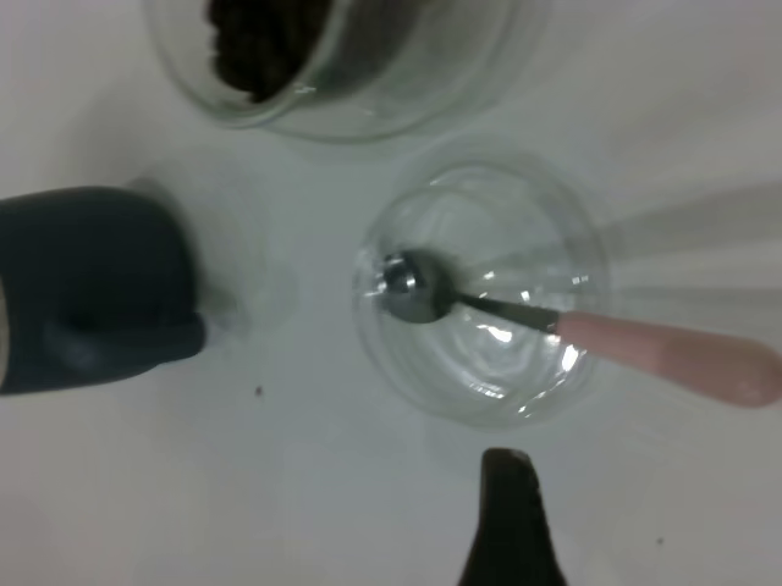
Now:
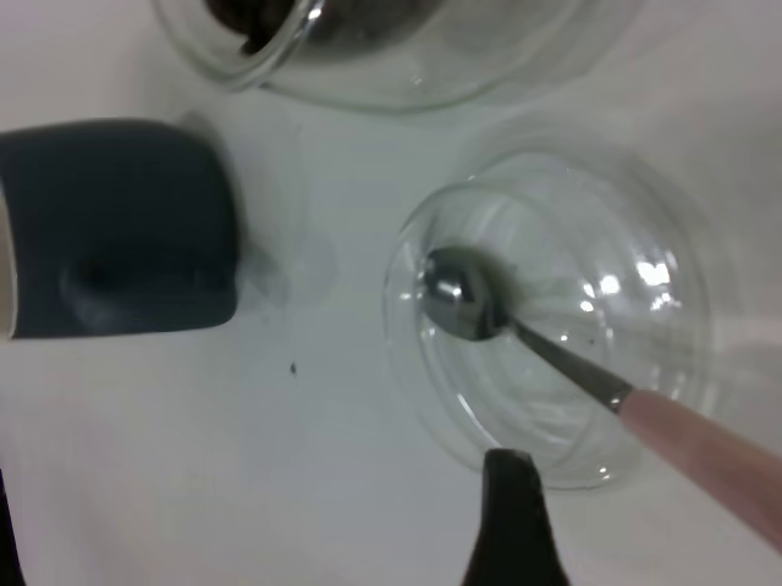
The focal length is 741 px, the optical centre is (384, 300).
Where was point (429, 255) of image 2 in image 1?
[385, 258]
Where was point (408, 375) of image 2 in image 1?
[372, 367]
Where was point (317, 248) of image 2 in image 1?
[276, 276]
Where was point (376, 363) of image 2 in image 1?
[342, 364]
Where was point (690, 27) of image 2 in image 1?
[568, 63]
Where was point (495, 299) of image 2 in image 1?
[444, 282]
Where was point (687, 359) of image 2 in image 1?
[596, 299]
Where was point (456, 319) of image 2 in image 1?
[412, 305]
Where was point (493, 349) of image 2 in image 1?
[444, 326]
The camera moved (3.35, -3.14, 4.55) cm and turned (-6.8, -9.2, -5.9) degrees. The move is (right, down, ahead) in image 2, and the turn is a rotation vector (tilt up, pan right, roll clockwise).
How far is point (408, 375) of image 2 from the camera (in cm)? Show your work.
Same point in image 1: (372, 367)
Lens distortion: small
Without the rotation = (372, 367) rotated by (6.8, 9.2, 5.9) degrees = (489, 284)
Disparity in y = 284 − 375 = -91 px
Pixels from centre = 284 − 300 = -16 px
Depth = (focal length × move down − pixels from centre × move ahead) ÷ disparity = (741 × (-3.14) − (-16) × 4.55) ÷ (-91) = (-2326.74 − (-72.8)) ÷ (-91) = -2253.94 ÷ (-91) = 24.8 cm
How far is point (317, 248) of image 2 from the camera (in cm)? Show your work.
Same point in image 1: (276, 276)
Lens distortion: small
Without the rotation = (276, 276) rotated by (6.8, 9.2, 5.9) degrees = (403, 183)
Disparity in x = 403 − 317 = 86 px
Pixels from centre = 403 − 384 = 19 px
Depth = (focal length × move right − pixels from centre × move ahead) ÷ disparity = (741 × 3.35 − 19 × 4.55) ÷ 86 = (2482.35 − 86.45) ÷ 86 = 2395.9 ÷ 86 = 27.9 cm
